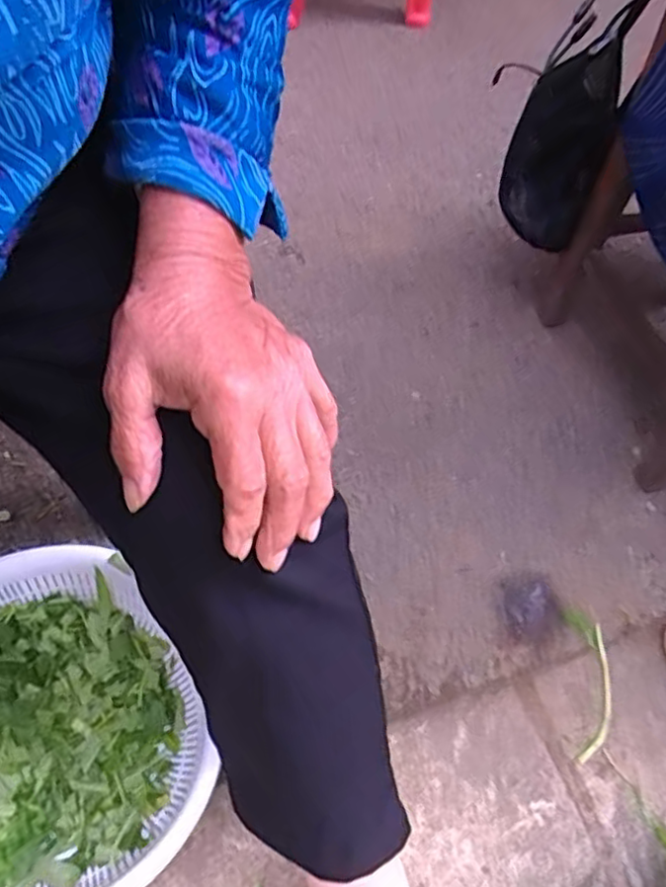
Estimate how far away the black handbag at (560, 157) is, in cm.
74.2
